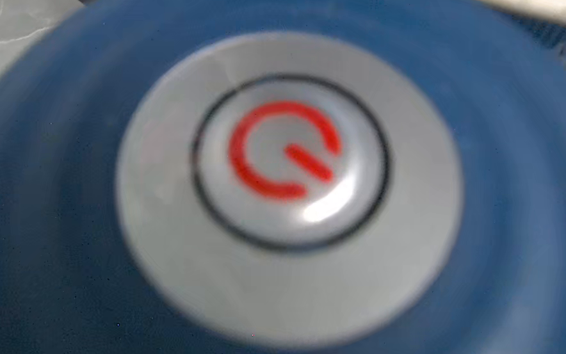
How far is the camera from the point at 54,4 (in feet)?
0.72

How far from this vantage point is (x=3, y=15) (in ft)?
0.71

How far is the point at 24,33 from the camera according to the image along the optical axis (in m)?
0.21

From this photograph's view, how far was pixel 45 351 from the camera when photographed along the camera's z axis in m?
0.05
